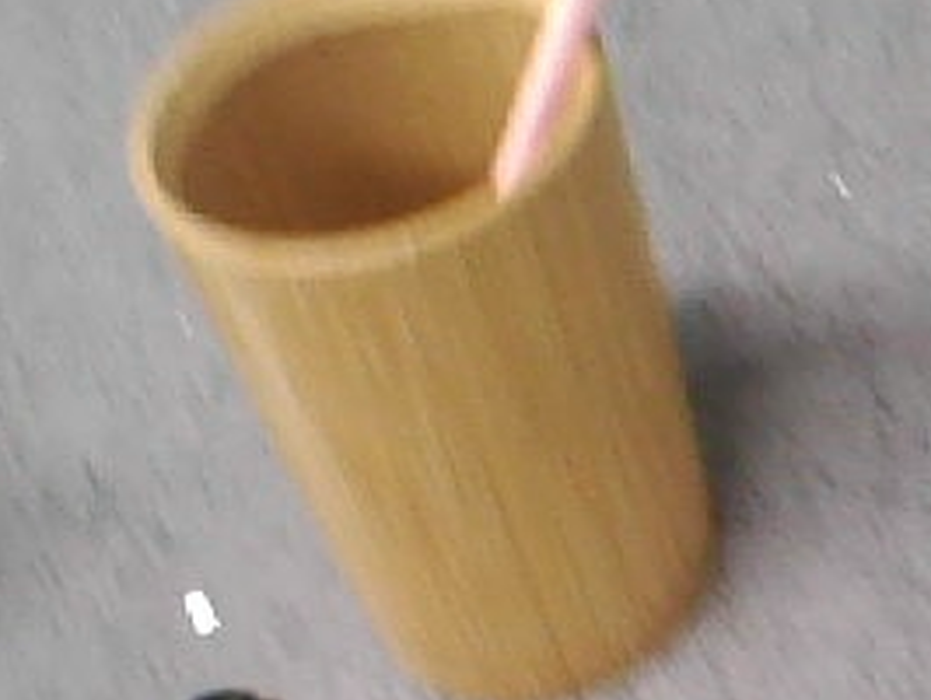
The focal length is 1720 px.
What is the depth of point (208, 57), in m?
0.31
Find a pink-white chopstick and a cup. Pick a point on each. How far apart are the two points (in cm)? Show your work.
Pink-white chopstick: pixel (572, 5), depth ≈ 28.0 cm
Cup: pixel (453, 351), depth ≈ 27.7 cm
Gap across the image ≈ 5.9 cm
Depth gap = 28.0 − 27.7 = 0.3 cm
Total distance = √(gap across the image² + depth gap²) = √(5.9² + 0.3²) = 5.9 cm
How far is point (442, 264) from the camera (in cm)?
26.6
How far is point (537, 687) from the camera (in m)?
0.34
